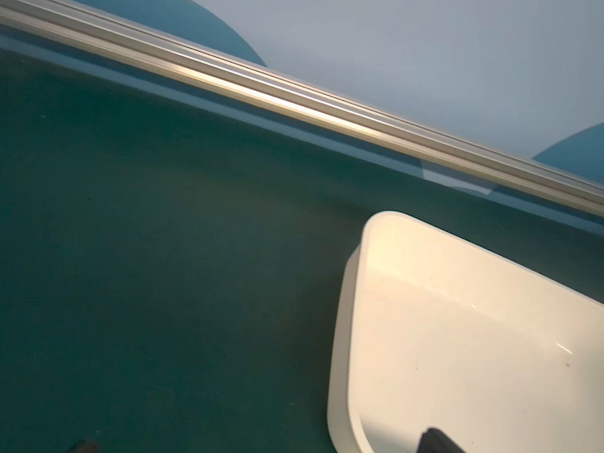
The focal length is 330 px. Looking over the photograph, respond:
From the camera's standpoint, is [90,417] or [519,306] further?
[519,306]

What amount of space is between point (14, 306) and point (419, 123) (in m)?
0.48

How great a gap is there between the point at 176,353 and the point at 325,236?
0.20 m

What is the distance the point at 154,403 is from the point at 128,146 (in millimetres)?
253

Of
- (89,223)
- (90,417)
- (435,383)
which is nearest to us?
(90,417)

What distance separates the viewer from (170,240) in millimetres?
316

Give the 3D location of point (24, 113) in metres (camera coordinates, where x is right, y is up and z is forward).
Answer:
(-0.299, 0.114, 0.321)

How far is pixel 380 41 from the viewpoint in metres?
0.40

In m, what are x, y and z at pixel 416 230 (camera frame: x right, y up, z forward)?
(0.114, -0.005, 0.357)

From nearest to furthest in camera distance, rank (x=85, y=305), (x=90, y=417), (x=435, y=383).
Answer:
(x=90, y=417) → (x=85, y=305) → (x=435, y=383)

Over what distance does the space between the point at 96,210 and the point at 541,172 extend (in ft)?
1.84

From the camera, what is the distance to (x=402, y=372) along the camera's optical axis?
334 mm

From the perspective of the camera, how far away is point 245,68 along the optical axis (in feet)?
1.23

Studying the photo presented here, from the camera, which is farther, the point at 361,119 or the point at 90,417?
the point at 361,119

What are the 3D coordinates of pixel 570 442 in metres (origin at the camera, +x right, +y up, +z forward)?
(0.273, -0.209, 0.376)

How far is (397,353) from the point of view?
0.34m

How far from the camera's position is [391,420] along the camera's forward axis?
1.002 feet

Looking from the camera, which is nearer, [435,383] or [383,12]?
[435,383]

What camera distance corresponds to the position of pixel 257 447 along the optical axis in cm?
25.8

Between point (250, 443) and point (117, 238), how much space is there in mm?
208

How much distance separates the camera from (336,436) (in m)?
0.26

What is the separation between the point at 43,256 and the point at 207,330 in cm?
15.7

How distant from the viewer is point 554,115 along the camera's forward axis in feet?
1.60
